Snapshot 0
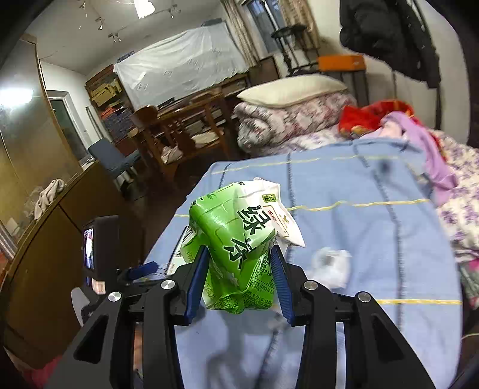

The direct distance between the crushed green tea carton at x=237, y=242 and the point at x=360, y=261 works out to 0.159 m.
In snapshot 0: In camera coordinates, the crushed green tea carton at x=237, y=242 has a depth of 0.110 m.
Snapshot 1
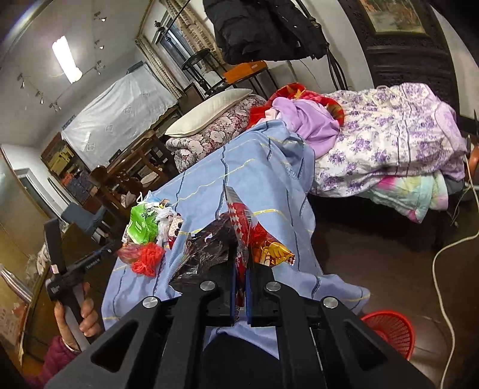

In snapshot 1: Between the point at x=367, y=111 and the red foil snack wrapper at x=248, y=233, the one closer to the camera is the red foil snack wrapper at x=248, y=233.
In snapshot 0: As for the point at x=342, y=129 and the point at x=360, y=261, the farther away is the point at x=342, y=129.
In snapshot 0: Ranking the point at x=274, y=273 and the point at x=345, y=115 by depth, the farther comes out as the point at x=345, y=115.
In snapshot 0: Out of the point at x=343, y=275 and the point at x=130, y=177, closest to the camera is the point at x=343, y=275.
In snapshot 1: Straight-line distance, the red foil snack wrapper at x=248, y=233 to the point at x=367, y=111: 0.846 m.
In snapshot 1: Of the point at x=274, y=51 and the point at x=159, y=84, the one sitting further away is the point at x=159, y=84.
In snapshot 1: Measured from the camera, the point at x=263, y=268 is 0.095 m away.
